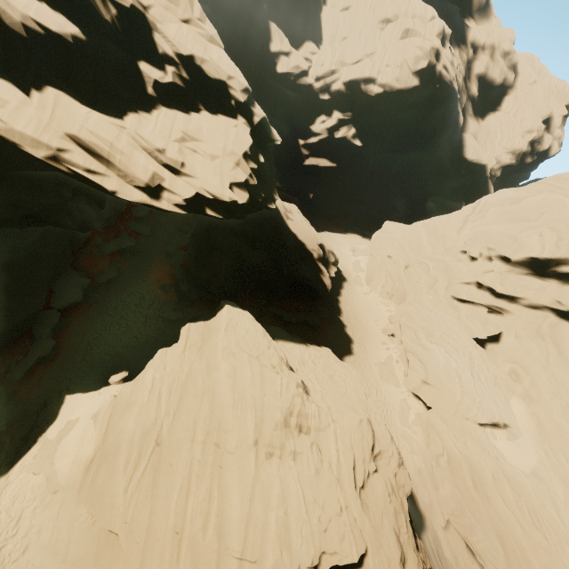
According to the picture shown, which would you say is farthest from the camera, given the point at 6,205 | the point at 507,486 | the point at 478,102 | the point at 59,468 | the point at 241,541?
the point at 478,102

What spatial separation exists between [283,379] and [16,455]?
14.1 m

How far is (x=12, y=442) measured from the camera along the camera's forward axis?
1476cm

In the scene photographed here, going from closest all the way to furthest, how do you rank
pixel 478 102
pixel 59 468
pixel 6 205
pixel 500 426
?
pixel 59 468
pixel 6 205
pixel 500 426
pixel 478 102

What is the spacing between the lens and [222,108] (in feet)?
59.8

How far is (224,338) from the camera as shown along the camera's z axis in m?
16.6

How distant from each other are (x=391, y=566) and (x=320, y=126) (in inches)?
2434

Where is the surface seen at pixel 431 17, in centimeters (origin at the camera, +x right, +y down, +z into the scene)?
(2739, -4974, 5297)

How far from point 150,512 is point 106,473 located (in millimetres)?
3202

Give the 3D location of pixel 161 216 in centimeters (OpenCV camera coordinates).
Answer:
(-1780, -983, 4112)

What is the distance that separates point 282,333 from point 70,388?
14.4m

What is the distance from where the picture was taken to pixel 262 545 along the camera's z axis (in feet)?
37.7

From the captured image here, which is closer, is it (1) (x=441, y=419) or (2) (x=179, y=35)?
(2) (x=179, y=35)

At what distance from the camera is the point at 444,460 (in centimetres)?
2423

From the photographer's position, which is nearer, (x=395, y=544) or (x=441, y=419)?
(x=395, y=544)

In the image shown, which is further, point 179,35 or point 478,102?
point 478,102

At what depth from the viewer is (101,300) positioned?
24.7 meters

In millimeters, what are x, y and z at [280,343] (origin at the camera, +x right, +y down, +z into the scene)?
(-303, 4484, 21578)

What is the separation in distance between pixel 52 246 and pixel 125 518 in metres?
17.8

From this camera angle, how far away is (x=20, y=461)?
14.2 meters

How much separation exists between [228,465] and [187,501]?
2.31m

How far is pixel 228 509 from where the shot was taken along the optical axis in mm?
11805

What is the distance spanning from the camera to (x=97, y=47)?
13.9m
